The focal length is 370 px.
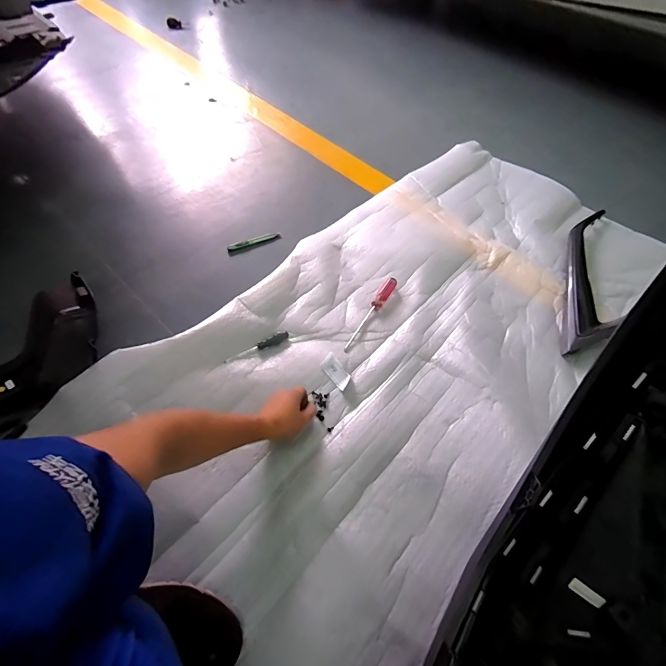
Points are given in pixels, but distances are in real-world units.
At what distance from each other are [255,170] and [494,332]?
843 mm

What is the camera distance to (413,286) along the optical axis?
0.912 m

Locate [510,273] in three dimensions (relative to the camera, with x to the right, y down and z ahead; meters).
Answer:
(0.466, -0.156, 0.969)

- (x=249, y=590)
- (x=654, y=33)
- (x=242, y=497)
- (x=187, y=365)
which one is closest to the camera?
(x=249, y=590)

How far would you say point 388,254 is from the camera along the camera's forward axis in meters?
0.952

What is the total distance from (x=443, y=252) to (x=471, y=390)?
0.400 metres

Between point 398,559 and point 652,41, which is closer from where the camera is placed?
point 398,559

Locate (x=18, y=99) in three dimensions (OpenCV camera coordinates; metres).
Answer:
(-1.055, -0.786, 1.251)

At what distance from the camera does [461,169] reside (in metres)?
1.213

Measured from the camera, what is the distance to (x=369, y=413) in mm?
717

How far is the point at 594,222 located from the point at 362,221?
2.377ft

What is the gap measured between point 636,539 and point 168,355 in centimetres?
76.0

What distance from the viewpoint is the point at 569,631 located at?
1.513ft

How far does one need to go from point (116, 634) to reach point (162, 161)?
1.202m

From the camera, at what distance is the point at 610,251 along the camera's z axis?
3.435 ft

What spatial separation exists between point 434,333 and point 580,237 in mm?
602

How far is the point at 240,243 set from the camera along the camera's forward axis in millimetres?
934

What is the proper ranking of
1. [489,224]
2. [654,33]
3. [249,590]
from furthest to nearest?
[654,33] > [489,224] > [249,590]

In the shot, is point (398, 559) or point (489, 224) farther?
point (489, 224)

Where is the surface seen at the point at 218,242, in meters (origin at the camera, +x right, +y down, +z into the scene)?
(-0.284, -0.226, 0.924)

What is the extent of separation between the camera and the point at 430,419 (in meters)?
0.724

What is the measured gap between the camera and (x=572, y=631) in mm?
460

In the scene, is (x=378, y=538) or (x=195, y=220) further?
(x=195, y=220)
